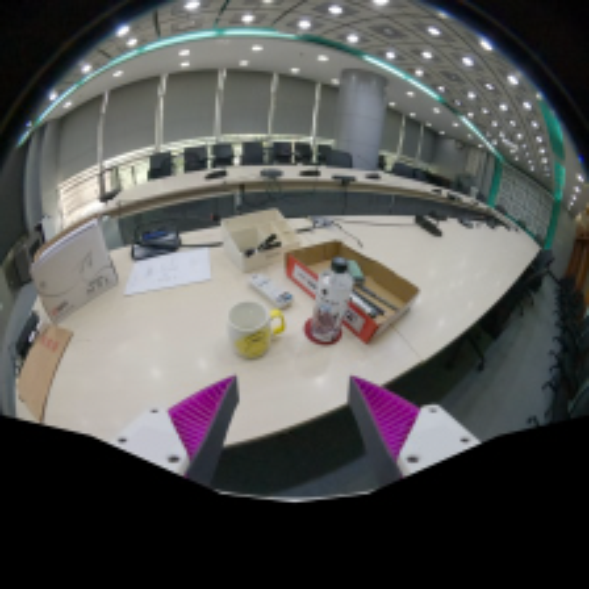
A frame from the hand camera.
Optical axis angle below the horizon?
39 degrees.
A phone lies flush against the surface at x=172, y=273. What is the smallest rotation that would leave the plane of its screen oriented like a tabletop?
0 degrees.
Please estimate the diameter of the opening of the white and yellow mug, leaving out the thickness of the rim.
7.0 cm.
